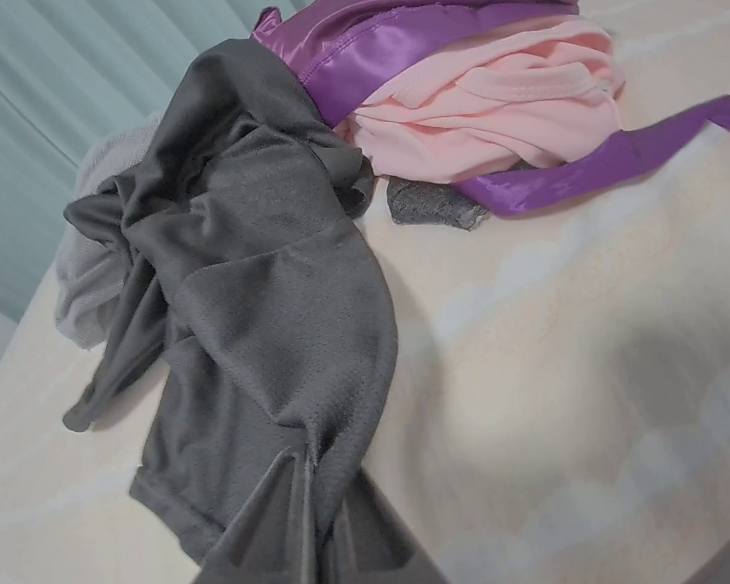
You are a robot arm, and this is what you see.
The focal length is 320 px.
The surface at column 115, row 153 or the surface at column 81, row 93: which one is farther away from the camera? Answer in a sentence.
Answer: Comparing the surface at column 81, row 93 and the surface at column 115, row 153, the more distant object is the surface at column 81, row 93.
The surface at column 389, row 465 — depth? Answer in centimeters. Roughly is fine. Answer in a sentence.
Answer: The estimated depth of the surface at column 389, row 465 from the camera is 9 centimetres.
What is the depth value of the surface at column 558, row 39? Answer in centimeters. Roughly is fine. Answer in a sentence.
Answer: Relative to the camera, the surface at column 558, row 39 sits at a depth of 12 centimetres.
